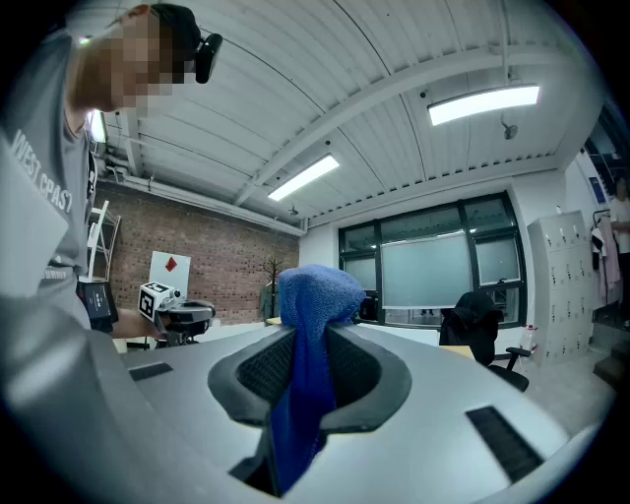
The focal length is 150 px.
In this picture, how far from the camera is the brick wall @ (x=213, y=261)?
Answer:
About 2.52m
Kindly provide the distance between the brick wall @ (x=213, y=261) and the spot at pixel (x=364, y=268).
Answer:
About 3.09m
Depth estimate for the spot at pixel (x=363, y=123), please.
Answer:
About 1.31m
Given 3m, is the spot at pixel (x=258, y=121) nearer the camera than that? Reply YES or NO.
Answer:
YES
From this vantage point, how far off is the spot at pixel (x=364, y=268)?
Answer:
About 3.13m
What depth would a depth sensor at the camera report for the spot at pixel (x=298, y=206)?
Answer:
About 3.26m
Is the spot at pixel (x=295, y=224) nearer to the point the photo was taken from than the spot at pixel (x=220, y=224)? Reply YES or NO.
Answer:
NO
